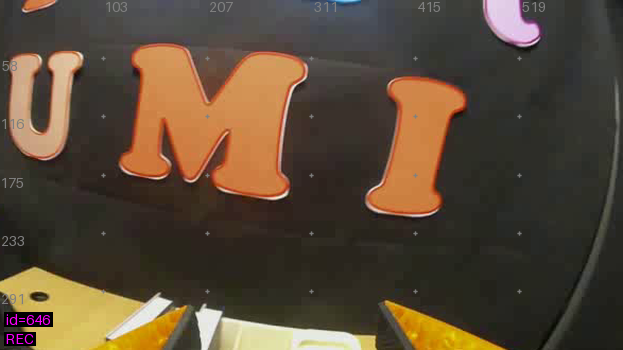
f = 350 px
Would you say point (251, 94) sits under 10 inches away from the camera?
no
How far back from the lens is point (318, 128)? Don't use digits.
twenty-seven inches
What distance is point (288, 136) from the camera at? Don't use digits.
twenty-seven inches
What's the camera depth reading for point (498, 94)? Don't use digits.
twenty-eight inches
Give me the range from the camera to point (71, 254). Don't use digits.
twenty-nine inches
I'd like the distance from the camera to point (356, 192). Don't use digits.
twenty-eight inches
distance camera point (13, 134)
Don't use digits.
twenty-six inches
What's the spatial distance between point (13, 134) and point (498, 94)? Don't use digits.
fifty inches
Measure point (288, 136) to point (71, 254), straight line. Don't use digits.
twenty-seven inches
